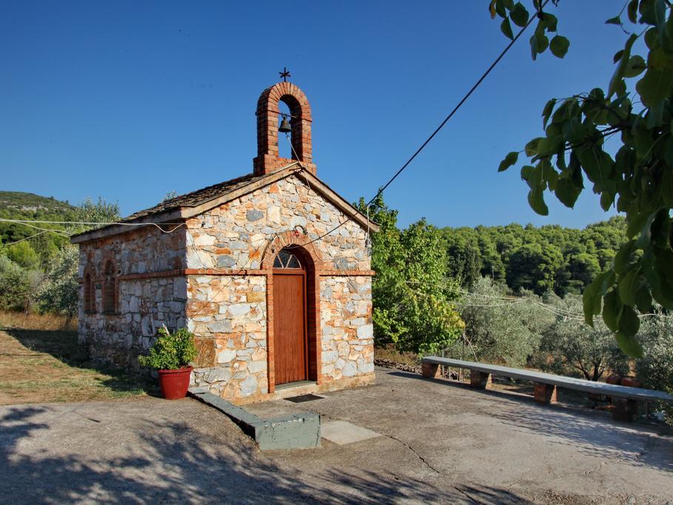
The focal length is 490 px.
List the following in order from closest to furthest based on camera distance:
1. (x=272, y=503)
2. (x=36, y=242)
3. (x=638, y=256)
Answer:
(x=638, y=256)
(x=272, y=503)
(x=36, y=242)

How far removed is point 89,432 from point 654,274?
639 centimetres

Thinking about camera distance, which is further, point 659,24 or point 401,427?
point 401,427

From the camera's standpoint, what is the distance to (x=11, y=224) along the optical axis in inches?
1245

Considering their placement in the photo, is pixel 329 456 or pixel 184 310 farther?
pixel 184 310

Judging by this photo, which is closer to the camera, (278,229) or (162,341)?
(162,341)

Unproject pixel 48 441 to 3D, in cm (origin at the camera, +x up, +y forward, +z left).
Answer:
(-216, 571, 331)

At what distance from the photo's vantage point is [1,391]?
789cm

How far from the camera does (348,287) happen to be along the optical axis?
35.3ft

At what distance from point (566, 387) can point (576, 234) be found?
50.8 m

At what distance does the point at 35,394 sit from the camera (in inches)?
308

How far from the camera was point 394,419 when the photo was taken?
832 centimetres

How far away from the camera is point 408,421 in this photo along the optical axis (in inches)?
325

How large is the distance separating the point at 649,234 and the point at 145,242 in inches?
381

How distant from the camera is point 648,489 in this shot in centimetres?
547

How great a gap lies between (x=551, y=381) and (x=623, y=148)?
27.0 feet

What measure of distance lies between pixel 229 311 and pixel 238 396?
1.54 m

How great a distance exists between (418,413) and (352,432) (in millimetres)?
1678

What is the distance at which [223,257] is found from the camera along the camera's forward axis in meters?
8.87

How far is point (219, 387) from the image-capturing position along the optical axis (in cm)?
869

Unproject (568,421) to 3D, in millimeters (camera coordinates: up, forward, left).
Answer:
(-2828, 8195, -3880)

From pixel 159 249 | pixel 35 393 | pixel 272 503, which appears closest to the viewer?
pixel 272 503

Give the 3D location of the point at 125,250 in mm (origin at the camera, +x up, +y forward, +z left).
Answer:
(49, 10691, 4533)
